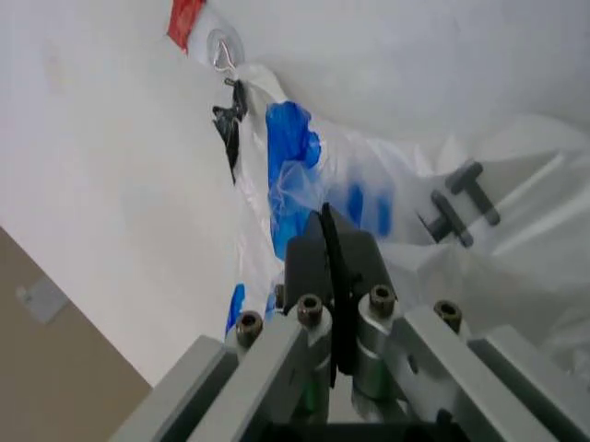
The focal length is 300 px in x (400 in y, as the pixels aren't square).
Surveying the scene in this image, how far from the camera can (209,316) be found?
1.639 ft

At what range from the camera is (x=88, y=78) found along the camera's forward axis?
1.227 ft

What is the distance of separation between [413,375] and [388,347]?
0.011m

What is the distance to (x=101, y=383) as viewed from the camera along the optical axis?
1859 millimetres

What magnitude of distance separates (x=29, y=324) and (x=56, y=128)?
1.932 m

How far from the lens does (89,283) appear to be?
0.679m

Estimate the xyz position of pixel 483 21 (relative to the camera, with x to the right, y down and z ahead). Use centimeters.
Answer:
(11.9, -9.5, 18.3)

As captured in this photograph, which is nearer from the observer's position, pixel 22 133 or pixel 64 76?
pixel 64 76

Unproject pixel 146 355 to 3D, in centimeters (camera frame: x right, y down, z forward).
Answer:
(-35.7, 23.7, 72.4)

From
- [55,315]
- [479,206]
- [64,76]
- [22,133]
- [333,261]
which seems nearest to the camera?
[333,261]

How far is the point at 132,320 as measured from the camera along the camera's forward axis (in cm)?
66.2

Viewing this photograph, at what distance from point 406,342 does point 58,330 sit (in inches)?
94.10

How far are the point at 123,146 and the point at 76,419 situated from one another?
6.268ft

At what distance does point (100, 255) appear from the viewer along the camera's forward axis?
1.928 feet

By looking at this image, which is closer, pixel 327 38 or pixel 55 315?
pixel 327 38

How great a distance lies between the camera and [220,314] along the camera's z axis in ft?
1.576

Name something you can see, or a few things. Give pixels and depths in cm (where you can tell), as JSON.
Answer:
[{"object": "hook", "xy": [221, 55], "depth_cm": 27.6}, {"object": "bag", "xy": [295, 157]}]

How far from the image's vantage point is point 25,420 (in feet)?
5.332
